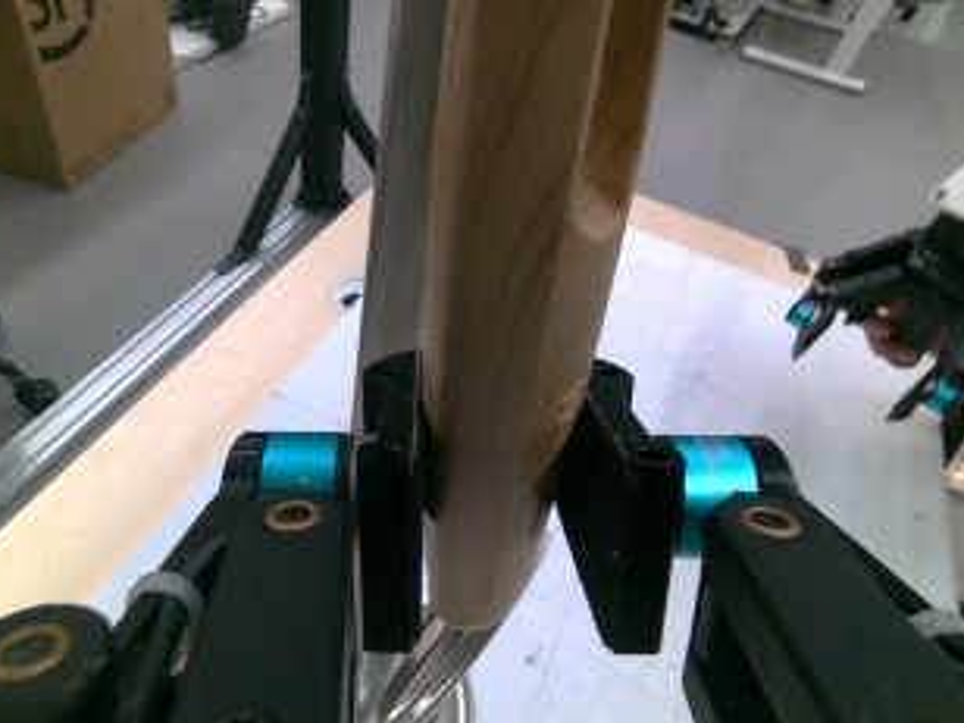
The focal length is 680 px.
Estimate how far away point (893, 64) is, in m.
2.982
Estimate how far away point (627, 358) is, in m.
0.598
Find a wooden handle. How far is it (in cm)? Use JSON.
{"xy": [549, 73], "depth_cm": 6.1}
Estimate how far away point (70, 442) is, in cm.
119.8
